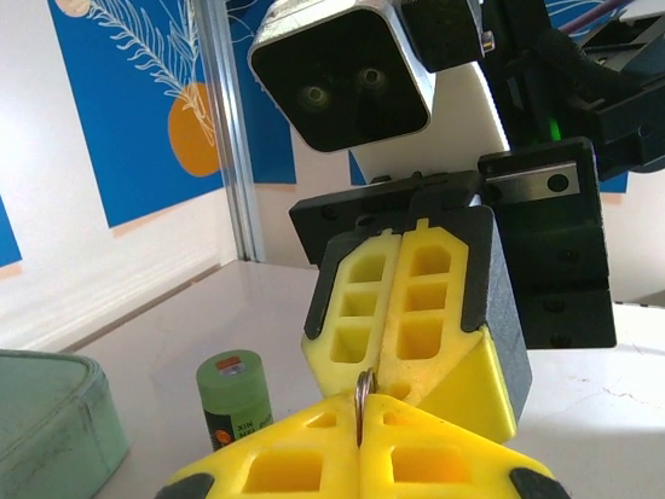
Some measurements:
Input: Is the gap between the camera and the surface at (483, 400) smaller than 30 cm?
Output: Yes
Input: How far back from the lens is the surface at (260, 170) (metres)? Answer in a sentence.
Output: The surface at (260, 170) appears at a camera distance of 0.903 m.
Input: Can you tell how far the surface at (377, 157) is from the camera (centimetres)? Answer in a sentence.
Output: The surface at (377, 157) appears at a camera distance of 16.9 cm.
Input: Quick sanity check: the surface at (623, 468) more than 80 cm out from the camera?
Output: No
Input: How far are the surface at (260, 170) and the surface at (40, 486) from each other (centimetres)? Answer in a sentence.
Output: The straight-line distance between the surface at (260, 170) and the surface at (40, 486) is 64.6 cm.
